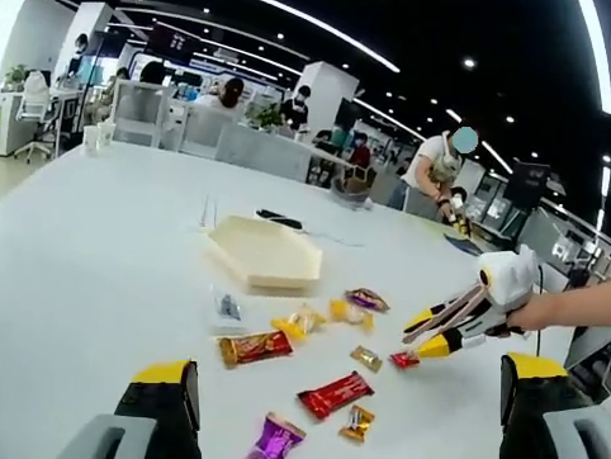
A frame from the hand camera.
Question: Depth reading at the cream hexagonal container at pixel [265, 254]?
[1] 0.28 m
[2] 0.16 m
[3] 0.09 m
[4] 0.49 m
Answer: [4] 0.49 m

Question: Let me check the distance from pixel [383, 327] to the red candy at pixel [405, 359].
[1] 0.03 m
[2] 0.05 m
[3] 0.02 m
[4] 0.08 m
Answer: [4] 0.08 m

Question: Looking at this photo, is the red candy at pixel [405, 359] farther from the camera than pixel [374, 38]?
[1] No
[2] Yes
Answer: [1] No

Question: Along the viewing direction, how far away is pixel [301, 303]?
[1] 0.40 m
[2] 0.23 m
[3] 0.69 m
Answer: [1] 0.40 m

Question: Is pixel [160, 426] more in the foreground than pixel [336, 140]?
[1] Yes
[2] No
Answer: [1] Yes

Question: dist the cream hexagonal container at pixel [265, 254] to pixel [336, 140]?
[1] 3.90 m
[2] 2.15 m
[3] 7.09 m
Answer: [1] 3.90 m

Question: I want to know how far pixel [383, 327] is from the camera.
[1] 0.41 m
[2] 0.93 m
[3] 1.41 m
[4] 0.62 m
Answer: [1] 0.41 m

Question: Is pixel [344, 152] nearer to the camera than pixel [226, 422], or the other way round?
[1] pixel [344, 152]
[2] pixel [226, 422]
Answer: [2] pixel [226, 422]

